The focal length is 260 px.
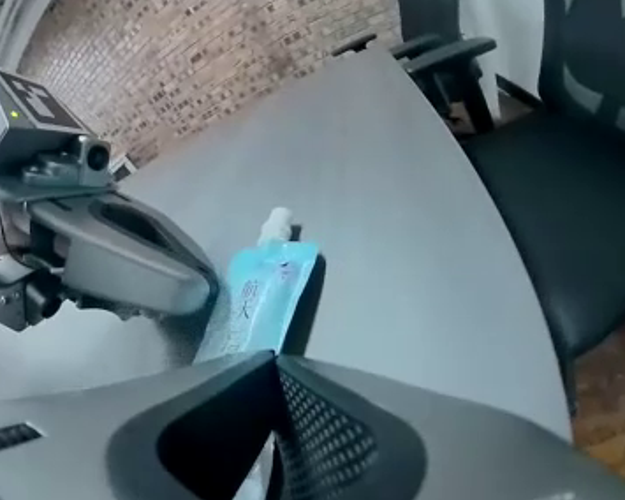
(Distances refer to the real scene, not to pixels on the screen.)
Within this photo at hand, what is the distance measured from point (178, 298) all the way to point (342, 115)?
0.257m

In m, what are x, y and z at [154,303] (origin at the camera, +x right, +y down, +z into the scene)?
(-0.072, 0.026, 0.109)

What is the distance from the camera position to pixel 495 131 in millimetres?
567

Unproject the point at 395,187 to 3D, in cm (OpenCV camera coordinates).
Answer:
(5.2, -3.8, 16.0)

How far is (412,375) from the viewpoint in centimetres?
9.0

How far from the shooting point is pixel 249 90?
5.586 ft

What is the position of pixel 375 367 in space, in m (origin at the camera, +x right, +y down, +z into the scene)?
(0.025, 0.045, 0.099)

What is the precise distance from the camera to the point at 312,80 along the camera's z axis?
463 millimetres

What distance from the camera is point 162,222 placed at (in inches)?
6.61

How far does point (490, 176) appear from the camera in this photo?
0.486 metres

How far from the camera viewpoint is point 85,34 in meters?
1.273

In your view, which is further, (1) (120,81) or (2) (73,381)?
(1) (120,81)

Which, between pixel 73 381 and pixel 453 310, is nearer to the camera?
pixel 453 310

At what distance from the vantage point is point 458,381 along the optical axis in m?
0.083

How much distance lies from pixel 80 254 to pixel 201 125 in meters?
2.275

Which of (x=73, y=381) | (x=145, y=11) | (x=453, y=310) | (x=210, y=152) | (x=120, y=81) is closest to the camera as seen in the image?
(x=453, y=310)

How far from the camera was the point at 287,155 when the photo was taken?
0.875 feet

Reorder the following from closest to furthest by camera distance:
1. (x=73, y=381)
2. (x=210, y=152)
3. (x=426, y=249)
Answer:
(x=426, y=249) → (x=73, y=381) → (x=210, y=152)

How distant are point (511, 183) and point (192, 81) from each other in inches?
83.37

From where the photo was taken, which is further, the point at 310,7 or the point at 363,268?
the point at 310,7

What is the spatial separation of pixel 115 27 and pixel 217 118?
1.144 m

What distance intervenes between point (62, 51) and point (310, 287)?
306.9cm

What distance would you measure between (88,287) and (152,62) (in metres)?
2.327
